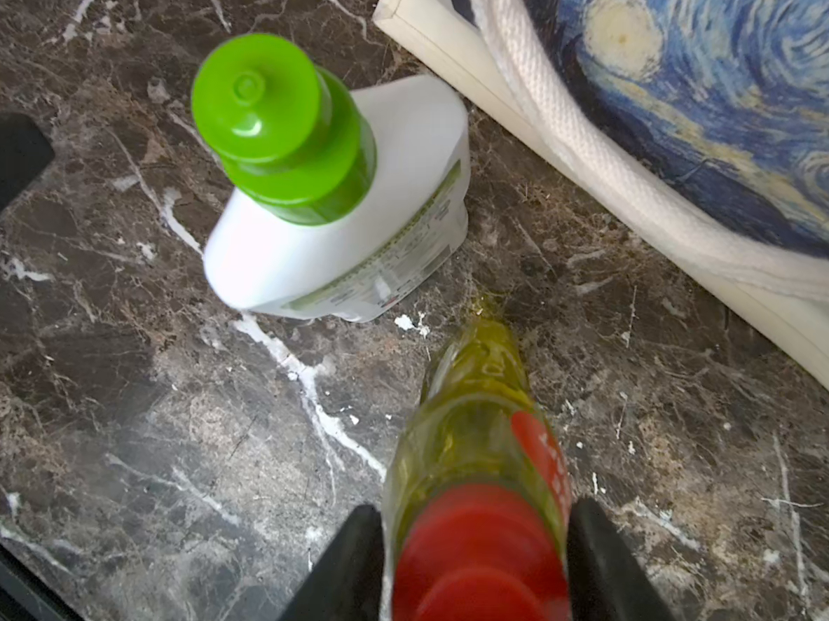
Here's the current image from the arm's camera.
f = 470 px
- How far is the fingertip position from the white bottle? No need to be exact. Reply in plain English.
- The separation between the fingertips and the white bottle measures 7 cm.
- How far is the fingertip position from the marble? No need to be exact. Reply in plain English.
- The separation between the fingertips and the marble measures 25 cm.
